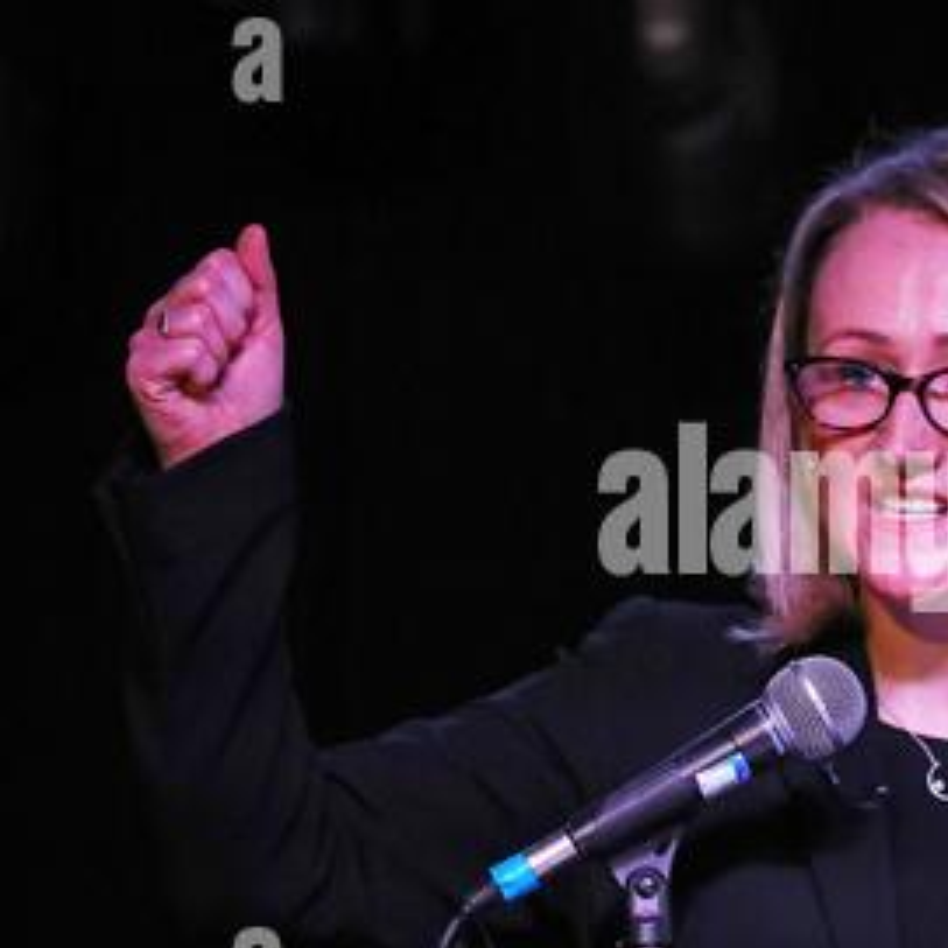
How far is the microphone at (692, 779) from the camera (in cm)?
521.5
